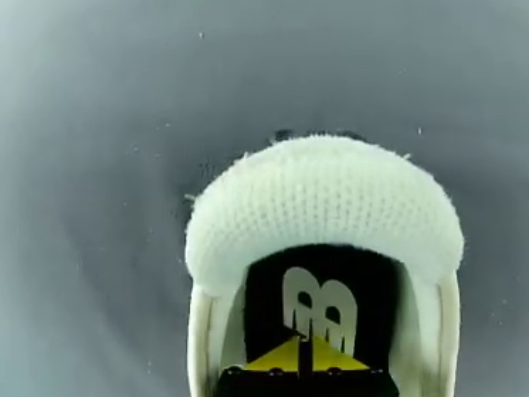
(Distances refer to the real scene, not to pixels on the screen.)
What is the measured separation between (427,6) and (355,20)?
5.4 cm

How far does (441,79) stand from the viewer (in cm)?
14.1

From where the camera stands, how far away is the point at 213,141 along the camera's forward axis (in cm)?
15.7

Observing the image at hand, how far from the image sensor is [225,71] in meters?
0.159

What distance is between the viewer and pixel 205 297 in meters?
0.073

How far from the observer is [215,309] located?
0.074m

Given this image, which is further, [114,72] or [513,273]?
[114,72]

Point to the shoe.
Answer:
(323, 196)

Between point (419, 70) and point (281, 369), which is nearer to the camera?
point (281, 369)

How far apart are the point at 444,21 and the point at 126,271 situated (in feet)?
0.819

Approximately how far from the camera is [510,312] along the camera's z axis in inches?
4.96

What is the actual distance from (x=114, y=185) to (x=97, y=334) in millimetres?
100

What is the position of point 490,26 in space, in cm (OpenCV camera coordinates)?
(14.7, -12.5, 13.7)

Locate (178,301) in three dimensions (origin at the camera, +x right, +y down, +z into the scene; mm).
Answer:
(-50, 56, 156)

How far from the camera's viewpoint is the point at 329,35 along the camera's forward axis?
152 millimetres

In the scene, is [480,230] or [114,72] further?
[114,72]

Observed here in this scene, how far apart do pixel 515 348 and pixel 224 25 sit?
0.907 ft

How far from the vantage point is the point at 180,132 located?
0.161 m
